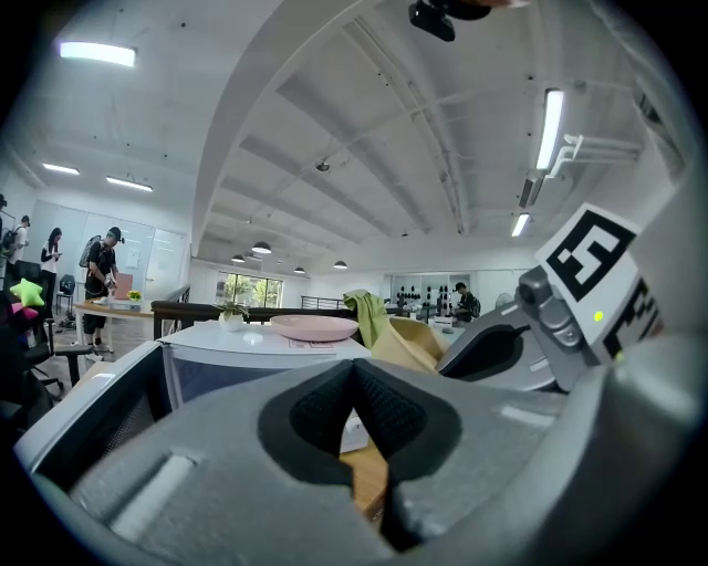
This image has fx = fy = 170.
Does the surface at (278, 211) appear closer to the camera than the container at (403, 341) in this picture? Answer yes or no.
no

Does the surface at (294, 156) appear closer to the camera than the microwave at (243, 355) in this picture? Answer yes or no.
no

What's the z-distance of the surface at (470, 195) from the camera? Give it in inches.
123.5 inches

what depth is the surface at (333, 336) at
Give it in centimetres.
37.0 centimetres

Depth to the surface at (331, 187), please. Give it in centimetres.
371.3 centimetres

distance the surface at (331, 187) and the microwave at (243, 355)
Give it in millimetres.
4196 millimetres

